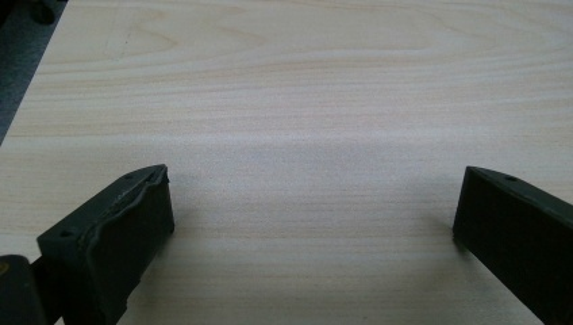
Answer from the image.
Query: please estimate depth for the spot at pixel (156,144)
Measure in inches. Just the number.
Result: 4.7
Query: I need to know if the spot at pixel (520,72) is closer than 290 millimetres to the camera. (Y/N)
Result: Y
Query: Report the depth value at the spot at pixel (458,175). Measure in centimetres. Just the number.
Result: 11.4
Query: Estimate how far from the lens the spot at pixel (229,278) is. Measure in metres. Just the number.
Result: 0.098
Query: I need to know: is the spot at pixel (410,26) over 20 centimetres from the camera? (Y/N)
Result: N
